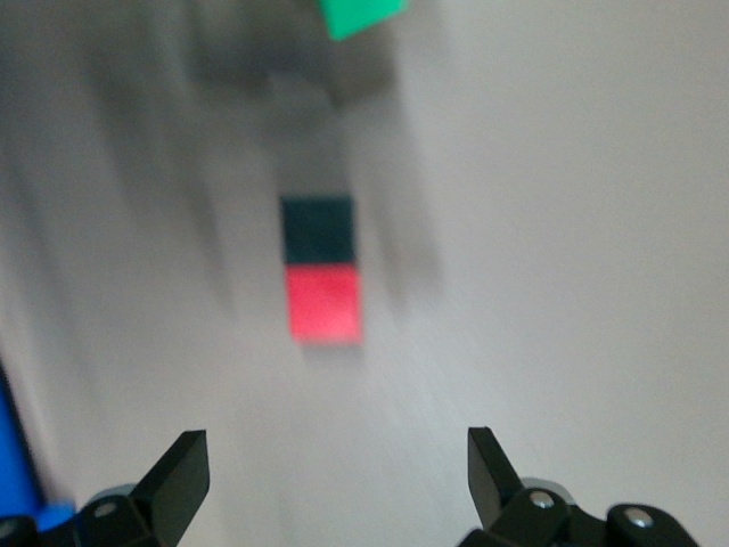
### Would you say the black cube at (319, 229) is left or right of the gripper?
left

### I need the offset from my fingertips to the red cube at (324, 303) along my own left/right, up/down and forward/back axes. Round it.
left by 0 inches; up by 2 inches; forward by 2 inches

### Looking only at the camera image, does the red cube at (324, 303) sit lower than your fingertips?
no

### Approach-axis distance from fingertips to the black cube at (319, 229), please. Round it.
3 inches

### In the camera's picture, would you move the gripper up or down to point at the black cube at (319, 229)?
up

